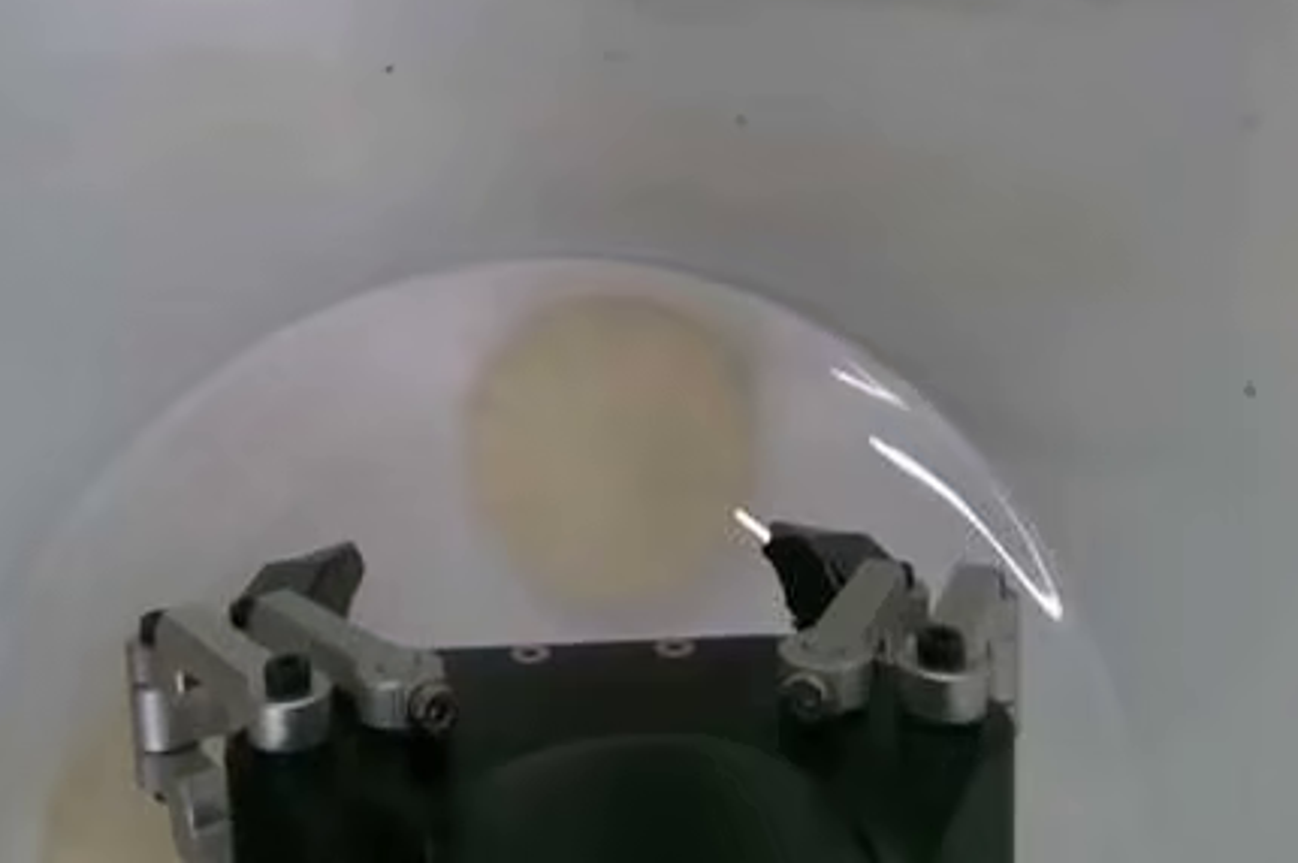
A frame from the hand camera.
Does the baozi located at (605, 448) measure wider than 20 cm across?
nope

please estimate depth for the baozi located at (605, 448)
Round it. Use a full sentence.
The z-distance from the camera to the baozi located at (605, 448) is 30 cm.

